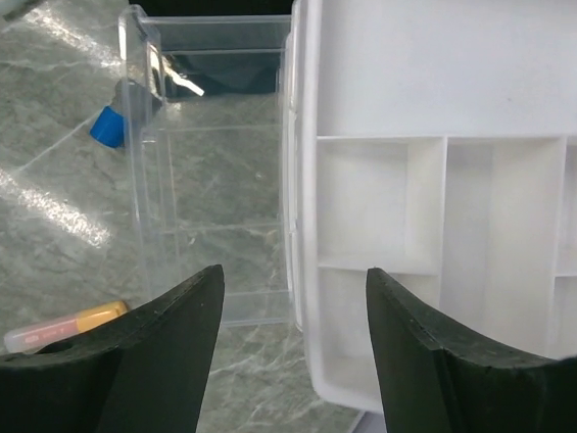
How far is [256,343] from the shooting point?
0.435 meters

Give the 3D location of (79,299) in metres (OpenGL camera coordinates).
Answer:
(-0.215, -0.086, -0.418)

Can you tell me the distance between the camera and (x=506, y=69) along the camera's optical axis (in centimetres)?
20.5

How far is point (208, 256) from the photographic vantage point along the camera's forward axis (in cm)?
42.2

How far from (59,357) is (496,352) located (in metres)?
0.075

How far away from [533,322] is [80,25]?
44.4 cm

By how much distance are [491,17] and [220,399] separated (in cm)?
42.5

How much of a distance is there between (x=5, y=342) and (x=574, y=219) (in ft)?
1.609

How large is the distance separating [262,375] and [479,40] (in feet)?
1.238

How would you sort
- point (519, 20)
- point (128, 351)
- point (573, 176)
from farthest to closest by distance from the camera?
point (519, 20)
point (573, 176)
point (128, 351)

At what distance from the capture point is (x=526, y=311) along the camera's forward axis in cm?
18.1

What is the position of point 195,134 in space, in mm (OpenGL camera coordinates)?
(-93, 82, -410)

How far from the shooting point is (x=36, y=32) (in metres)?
0.391

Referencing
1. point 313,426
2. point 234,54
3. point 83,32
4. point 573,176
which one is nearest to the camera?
point 573,176

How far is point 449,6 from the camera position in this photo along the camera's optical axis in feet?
0.668

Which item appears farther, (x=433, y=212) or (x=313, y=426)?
(x=313, y=426)

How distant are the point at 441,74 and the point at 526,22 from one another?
51 mm

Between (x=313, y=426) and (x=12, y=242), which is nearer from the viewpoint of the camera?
(x=12, y=242)

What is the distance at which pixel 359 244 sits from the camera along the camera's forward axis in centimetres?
20.3

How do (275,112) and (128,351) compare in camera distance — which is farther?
(275,112)

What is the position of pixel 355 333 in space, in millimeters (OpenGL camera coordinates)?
(35, -60, -203)

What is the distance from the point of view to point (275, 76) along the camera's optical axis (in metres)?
0.402

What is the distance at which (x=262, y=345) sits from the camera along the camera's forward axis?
43.6cm
